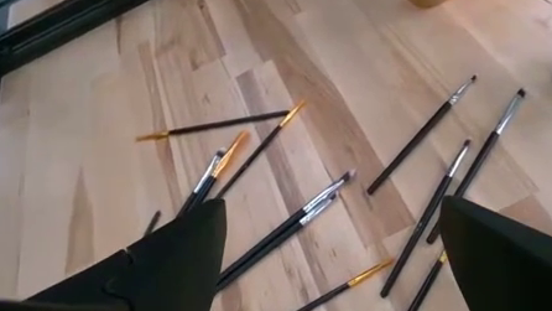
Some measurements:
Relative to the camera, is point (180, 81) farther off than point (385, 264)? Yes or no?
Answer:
yes
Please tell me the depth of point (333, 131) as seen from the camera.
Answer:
36.1 cm
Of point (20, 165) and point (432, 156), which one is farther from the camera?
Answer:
point (20, 165)
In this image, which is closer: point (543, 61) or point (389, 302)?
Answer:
point (389, 302)
